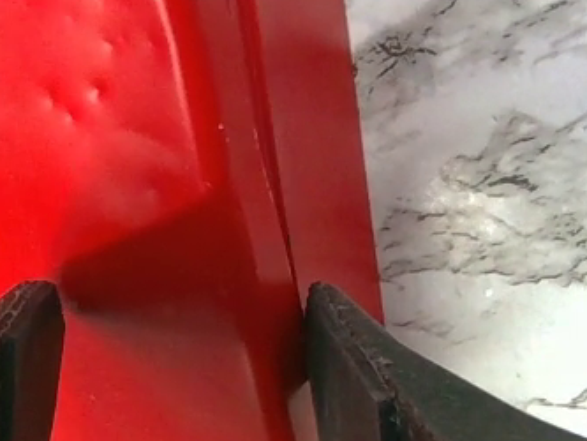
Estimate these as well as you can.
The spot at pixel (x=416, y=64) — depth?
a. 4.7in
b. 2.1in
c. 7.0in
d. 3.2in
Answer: c. 7.0in
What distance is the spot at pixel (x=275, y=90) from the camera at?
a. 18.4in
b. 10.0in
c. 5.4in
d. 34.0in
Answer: c. 5.4in
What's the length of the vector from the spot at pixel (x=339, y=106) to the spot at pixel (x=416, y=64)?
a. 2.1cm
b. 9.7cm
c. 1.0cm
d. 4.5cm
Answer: a. 2.1cm
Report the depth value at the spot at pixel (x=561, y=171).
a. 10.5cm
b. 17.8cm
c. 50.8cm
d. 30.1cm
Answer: b. 17.8cm
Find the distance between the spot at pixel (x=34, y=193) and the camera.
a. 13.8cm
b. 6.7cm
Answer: a. 13.8cm
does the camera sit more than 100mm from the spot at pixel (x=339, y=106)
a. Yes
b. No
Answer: a. Yes
